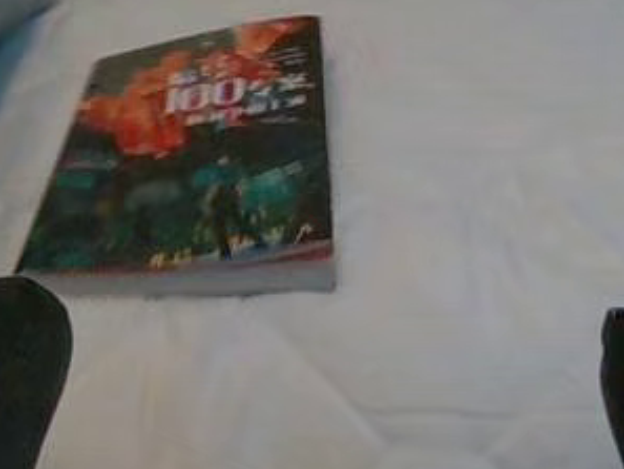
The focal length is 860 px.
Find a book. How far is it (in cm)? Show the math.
Location: (192, 158)
Opposite edges: (58, 161), (329, 153)
Apparent size = √((329 - 58)² + (161 - 153)²) = 271 px
True size ≈ 14.5 cm
Distance from the camera = focal length × true size / apparent size = 860 × 14.5 / 271 = 46.0 cm
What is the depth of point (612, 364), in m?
0.099
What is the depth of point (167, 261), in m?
0.381
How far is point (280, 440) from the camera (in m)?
0.338
